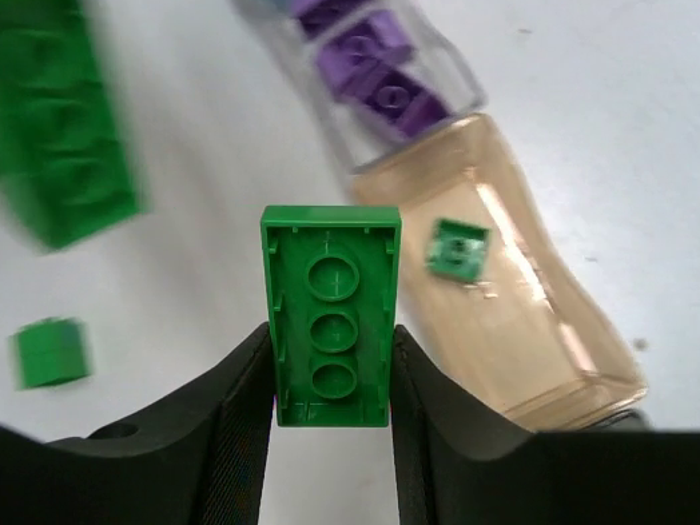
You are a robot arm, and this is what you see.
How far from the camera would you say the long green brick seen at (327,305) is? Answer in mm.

128

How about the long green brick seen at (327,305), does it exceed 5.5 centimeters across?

No

